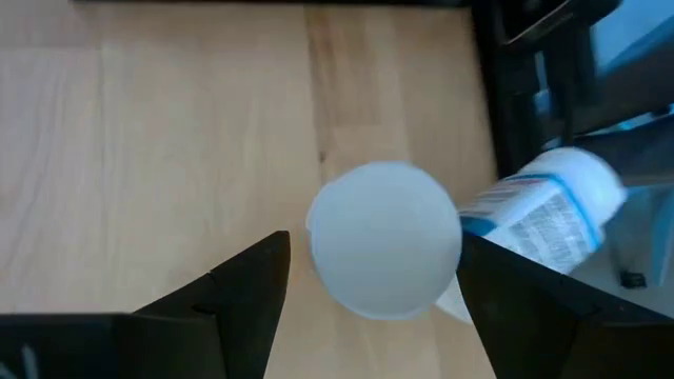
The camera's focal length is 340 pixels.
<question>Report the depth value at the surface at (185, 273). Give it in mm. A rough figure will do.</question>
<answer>I'd say 154 mm.</answer>
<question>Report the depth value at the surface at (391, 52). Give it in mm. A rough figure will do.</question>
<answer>I'd say 194 mm.</answer>
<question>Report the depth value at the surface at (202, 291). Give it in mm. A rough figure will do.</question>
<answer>I'd say 68 mm.</answer>
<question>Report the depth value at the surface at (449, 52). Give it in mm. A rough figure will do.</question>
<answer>I'd say 200 mm.</answer>
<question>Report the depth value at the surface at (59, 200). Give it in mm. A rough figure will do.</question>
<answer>I'd say 148 mm.</answer>
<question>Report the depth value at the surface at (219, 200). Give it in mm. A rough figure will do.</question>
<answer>I'd say 162 mm.</answer>
